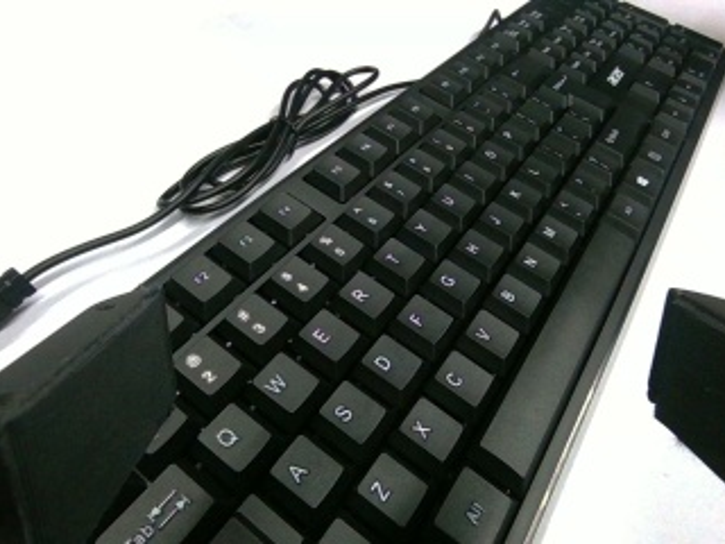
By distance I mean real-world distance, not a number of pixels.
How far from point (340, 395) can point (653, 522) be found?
9.9 cm

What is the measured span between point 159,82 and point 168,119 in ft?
0.10

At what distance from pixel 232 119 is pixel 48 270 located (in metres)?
0.11

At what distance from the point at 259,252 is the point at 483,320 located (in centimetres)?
7.4

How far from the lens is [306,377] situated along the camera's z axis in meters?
0.14

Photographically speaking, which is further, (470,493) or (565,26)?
(565,26)

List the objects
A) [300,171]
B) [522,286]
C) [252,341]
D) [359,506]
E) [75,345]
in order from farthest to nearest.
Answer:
[300,171] > [522,286] > [252,341] > [359,506] > [75,345]

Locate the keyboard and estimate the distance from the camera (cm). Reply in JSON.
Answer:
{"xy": [431, 282], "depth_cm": 16.1}

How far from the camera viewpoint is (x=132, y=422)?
0.249ft

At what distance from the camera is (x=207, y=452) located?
4.73 inches

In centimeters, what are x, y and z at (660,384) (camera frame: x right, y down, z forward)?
(5.1, 1.9, 8.3)

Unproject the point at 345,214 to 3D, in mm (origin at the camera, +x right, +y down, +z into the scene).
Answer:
(-6, -20, 174)

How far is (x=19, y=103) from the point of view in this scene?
0.22m

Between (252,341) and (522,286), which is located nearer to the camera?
(252,341)

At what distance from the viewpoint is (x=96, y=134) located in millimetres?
214

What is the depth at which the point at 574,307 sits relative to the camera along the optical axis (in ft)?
0.54

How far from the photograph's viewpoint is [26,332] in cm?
15.4

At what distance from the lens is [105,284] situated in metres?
0.17
